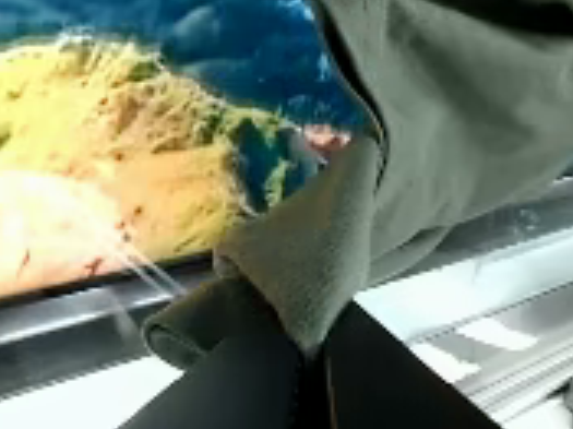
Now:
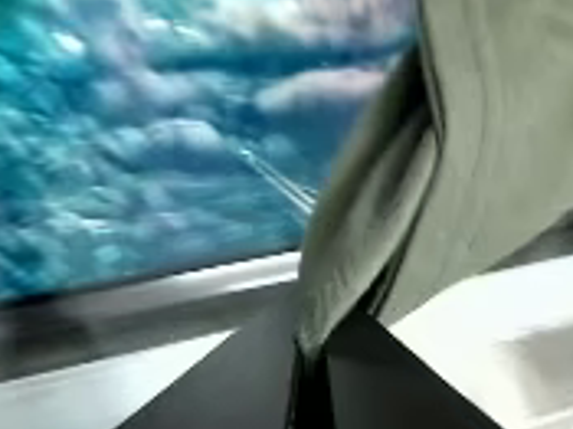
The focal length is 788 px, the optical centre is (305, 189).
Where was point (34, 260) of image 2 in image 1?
out of view
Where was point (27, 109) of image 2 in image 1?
out of view
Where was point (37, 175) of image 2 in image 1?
out of view
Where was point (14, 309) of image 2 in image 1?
out of view
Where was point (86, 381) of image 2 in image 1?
out of view
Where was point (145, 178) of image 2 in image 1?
out of view
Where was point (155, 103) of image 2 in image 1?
out of view
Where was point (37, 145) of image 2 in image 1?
out of view
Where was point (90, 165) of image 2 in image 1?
out of view
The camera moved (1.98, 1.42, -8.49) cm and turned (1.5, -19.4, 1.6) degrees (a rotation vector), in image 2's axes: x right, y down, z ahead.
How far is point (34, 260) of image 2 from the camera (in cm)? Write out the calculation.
Match in image 1: out of view, so can't triangulate
Depth by eye ~ 31.9 cm
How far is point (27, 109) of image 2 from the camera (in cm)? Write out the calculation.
Match in image 1: out of view, so can't triangulate
Depth by eye ~ 29.7 cm
